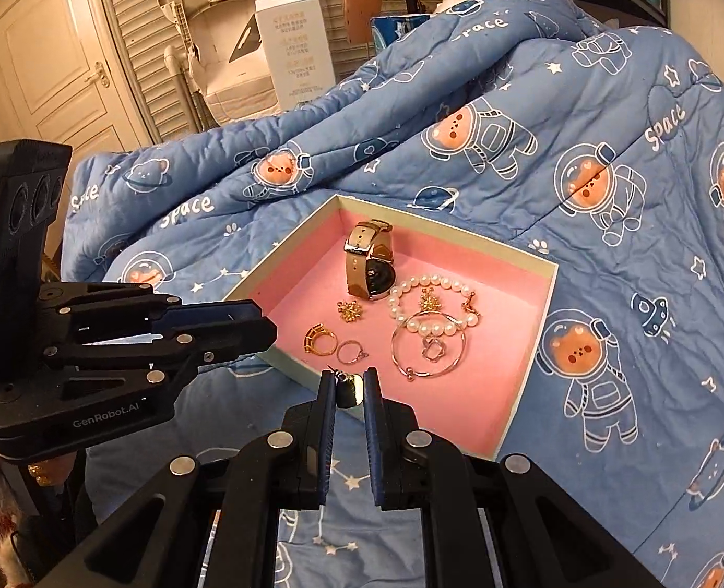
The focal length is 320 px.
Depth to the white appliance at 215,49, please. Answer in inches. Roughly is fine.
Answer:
36 in
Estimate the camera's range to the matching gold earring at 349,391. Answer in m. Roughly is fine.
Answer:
0.12 m
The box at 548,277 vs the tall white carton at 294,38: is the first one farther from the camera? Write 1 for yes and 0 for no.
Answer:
0
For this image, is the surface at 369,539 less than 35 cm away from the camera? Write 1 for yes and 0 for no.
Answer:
1
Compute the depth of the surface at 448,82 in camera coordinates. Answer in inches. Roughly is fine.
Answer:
11 in
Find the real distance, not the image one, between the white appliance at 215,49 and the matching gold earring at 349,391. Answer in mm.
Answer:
1414 mm
